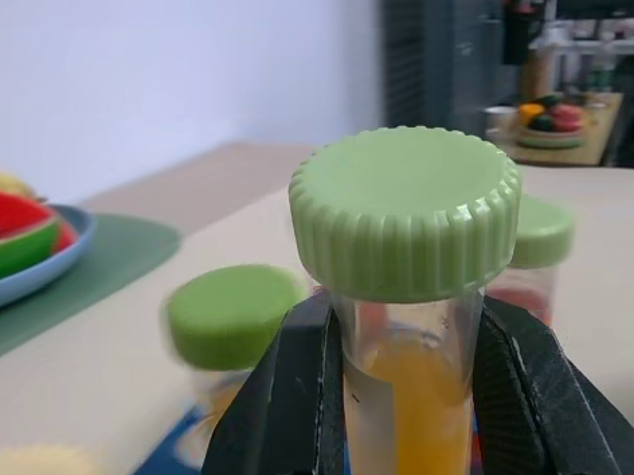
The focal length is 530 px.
depth reading for point [314, 161] (cm): 8.3
the yellow tube at [406, 385] z distance from camera (cm): 8.1
point [473, 160] distance from viewpoint (cm): 7.8
point [298, 396] distance from lens (cm): 6.5
spatial distance the yellow tube at [406, 385] to point [314, 161] (cm): 3.8
point [359, 283] observed depth (cm): 7.0
